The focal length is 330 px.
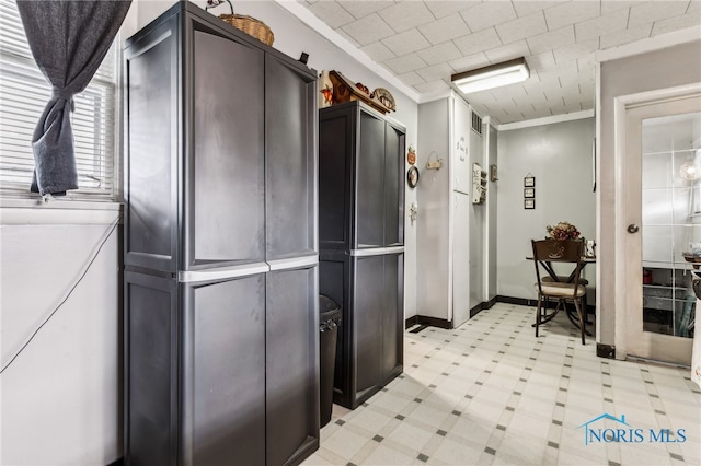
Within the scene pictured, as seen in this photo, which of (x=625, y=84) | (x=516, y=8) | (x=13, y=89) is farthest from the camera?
(x=625, y=84)

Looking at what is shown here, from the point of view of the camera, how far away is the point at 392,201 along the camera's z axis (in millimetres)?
2881

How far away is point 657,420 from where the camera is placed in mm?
2270

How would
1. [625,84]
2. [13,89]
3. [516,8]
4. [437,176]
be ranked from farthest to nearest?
[437,176], [625,84], [516,8], [13,89]

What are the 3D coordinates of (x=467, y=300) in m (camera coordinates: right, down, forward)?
(1.65, 0.96, 4.72)

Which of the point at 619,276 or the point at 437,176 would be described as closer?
the point at 619,276

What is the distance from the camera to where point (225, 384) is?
145 centimetres

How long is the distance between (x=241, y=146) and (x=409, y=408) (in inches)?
83.2

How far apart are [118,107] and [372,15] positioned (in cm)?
211

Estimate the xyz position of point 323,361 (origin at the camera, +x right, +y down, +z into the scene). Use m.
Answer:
(-0.18, 0.84, 2.18)

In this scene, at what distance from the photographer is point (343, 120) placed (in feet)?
7.99

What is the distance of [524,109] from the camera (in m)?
5.09

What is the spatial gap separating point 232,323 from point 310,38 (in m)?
2.46

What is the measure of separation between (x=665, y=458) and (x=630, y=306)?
1823 millimetres

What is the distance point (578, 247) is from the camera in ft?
12.5

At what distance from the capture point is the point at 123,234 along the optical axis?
167 cm

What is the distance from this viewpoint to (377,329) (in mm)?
2670

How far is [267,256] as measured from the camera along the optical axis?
1650 mm

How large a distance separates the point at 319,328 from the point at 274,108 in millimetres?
1280

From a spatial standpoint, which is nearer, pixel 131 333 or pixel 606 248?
pixel 131 333

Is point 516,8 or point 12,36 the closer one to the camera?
point 12,36

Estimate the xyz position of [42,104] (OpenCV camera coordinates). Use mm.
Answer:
(-1373, -573, 1481)

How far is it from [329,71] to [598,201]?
300 centimetres
